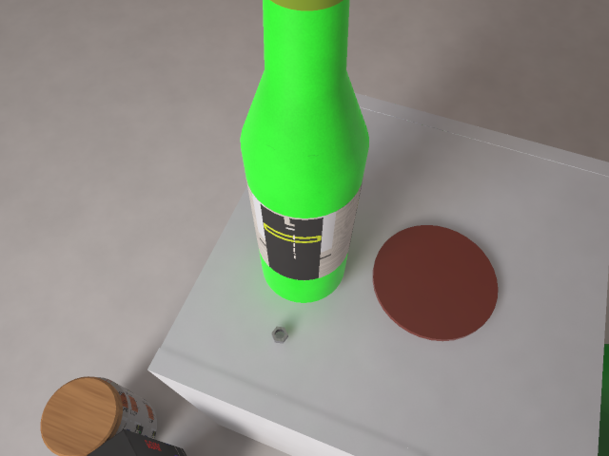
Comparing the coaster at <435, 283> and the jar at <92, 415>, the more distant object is the jar.
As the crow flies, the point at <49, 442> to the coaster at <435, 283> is 37.3 cm.
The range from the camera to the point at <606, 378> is 55.6 cm.
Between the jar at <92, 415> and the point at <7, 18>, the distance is 86.0 cm.
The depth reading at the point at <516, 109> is 80.1 cm.
